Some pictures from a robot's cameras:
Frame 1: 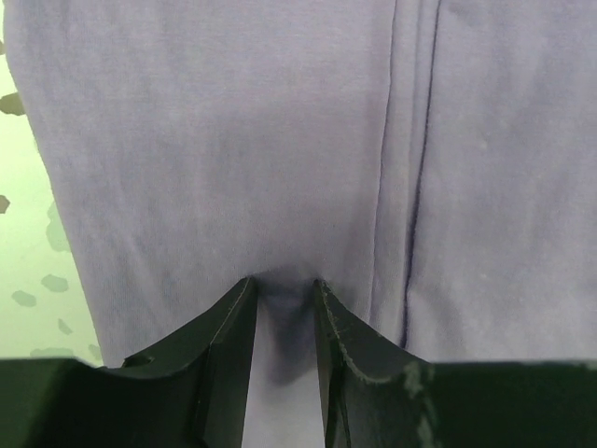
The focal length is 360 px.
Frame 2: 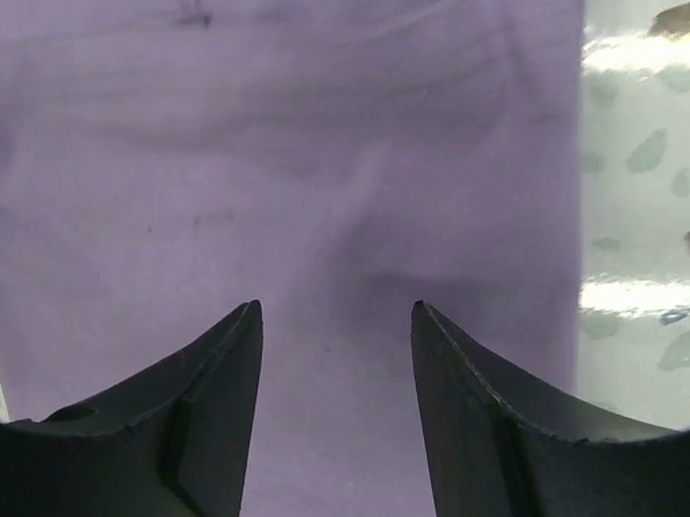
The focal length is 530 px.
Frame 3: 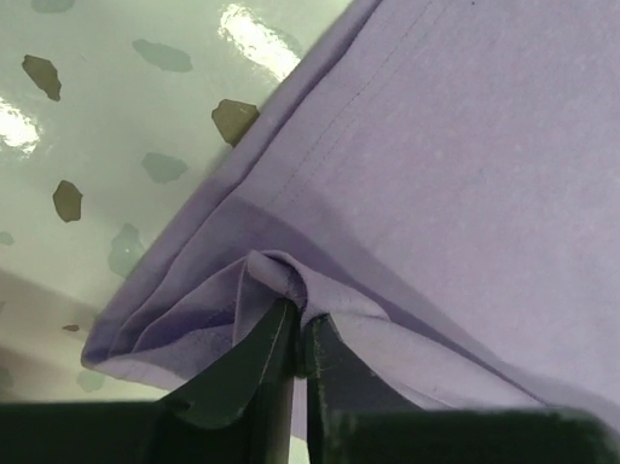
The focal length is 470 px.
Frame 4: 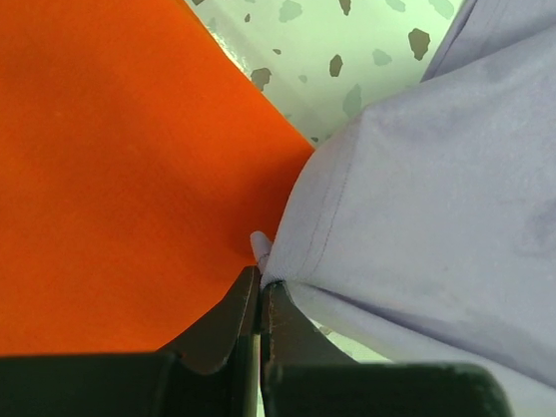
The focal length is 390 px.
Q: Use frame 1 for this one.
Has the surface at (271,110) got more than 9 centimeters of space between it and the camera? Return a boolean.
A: True
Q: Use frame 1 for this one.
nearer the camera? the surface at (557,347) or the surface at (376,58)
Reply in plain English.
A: Going with the surface at (376,58).
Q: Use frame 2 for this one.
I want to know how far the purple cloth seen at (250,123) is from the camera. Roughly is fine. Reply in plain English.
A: 19 centimeters, roughly.
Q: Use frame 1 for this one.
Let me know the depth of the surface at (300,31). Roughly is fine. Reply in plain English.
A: Somewhere near 12 centimeters.
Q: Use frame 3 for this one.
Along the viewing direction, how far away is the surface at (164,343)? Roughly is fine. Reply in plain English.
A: It's roughly 18 centimeters from the lens.
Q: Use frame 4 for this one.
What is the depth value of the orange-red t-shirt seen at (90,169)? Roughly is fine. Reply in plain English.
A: It's 17 centimeters away.
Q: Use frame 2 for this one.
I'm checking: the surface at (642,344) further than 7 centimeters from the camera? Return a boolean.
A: True
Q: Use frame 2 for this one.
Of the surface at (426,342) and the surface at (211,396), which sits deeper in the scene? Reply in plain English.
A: The surface at (426,342) lies farther out.
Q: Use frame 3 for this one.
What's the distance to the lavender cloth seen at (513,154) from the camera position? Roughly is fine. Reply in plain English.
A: The lavender cloth seen at (513,154) sits about 19 centimeters away.
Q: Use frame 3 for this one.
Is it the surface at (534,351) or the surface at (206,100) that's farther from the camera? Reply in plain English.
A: The surface at (534,351) lies farther out.
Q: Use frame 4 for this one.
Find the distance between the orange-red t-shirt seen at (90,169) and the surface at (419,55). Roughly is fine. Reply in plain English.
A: About 21 centimeters apart.
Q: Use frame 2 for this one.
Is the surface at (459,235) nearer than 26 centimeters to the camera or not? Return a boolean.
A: True
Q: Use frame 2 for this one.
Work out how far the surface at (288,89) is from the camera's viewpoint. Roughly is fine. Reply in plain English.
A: 18 centimeters or so.
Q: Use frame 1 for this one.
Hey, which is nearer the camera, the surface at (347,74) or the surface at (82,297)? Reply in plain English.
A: The surface at (347,74) is nearer.
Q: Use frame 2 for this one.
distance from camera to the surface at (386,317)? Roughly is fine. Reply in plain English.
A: Its depth is about 20 centimeters.
